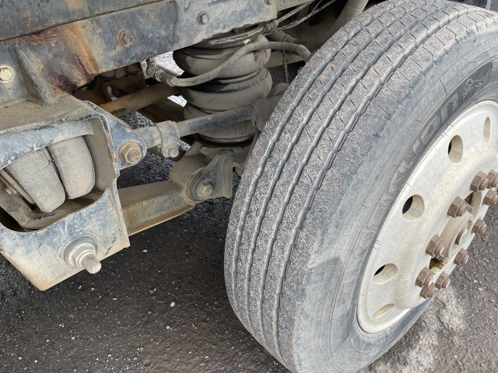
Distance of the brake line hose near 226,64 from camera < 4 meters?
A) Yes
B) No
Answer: A) Yes
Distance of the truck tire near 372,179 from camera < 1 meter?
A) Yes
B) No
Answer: B) No
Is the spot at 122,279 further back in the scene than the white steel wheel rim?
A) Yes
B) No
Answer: A) Yes
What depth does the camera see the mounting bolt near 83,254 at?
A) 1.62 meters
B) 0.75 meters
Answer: A) 1.62 meters
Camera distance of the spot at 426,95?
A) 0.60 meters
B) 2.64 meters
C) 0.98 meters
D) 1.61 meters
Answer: D) 1.61 meters
